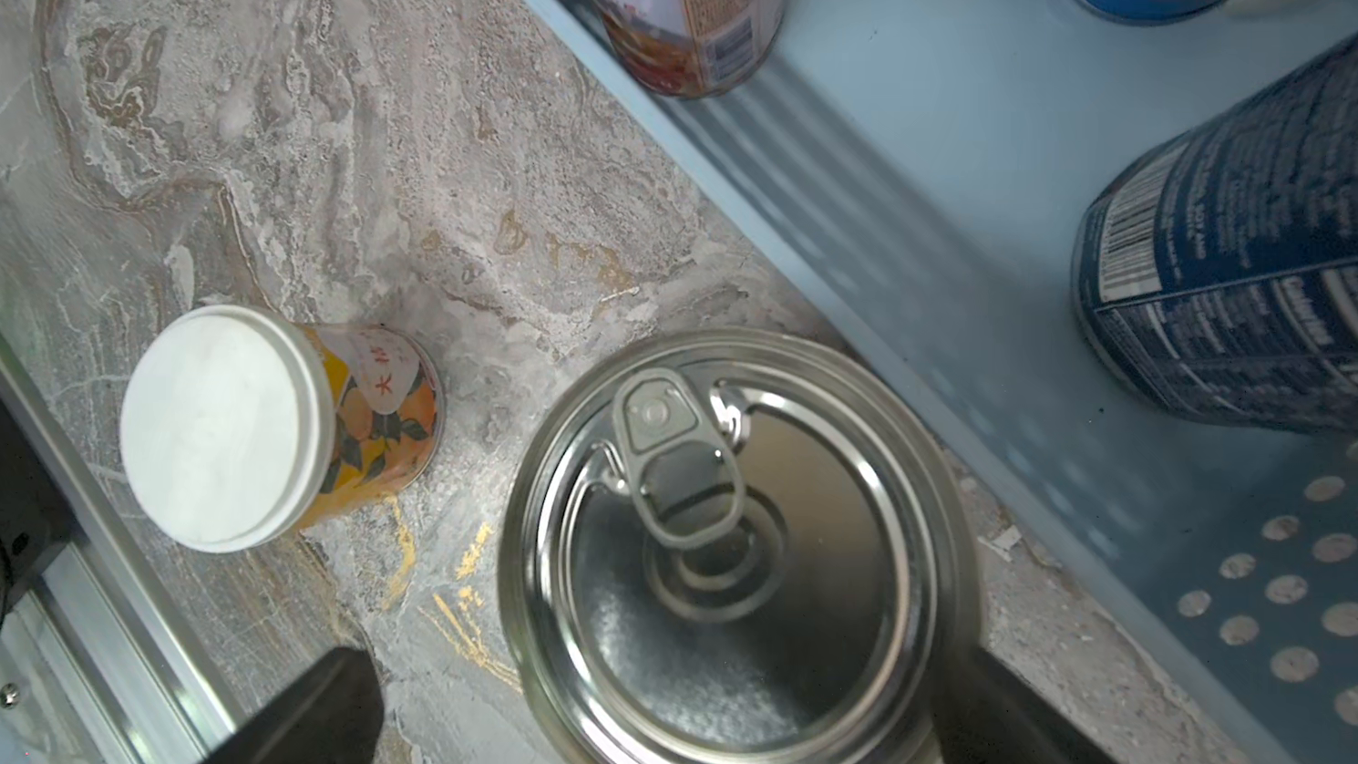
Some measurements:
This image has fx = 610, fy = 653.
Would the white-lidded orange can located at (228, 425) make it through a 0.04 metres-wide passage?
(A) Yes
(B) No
(B) No
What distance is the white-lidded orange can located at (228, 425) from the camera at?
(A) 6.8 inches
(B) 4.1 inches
(A) 6.8 inches
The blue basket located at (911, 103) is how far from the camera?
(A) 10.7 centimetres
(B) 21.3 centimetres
(B) 21.3 centimetres
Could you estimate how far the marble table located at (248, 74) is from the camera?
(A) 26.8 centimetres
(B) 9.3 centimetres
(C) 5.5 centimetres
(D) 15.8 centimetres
(A) 26.8 centimetres
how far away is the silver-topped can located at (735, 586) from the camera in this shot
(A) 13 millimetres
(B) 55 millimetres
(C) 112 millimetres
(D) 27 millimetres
(C) 112 millimetres
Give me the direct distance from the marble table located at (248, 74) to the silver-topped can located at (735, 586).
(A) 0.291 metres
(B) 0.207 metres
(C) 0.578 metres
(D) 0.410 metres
(A) 0.291 metres
